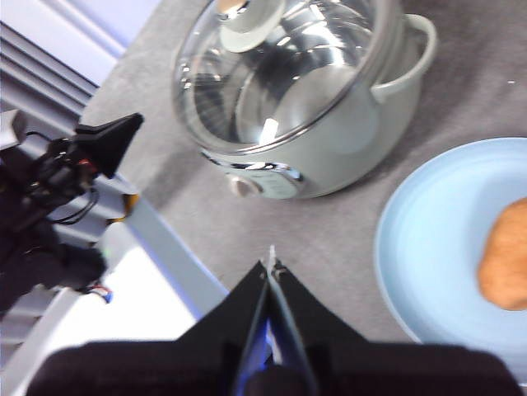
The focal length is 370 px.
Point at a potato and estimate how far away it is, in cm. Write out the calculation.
Location: (506, 256)
Edge pixels: (501, 213), (501, 308)
Size in pixels = 308 − 213 = 95 px
Real size ≈ 7.1 cm
Depth = focal length × real size / size in pixels = 370 × 7.1 / 95 = 27.7 cm
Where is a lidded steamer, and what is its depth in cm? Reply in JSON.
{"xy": [329, 124], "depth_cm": 31.1}
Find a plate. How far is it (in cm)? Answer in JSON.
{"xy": [428, 248], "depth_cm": 34.6}
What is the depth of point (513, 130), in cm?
35.1
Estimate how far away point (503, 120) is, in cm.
35.9
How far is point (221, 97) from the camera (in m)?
0.457
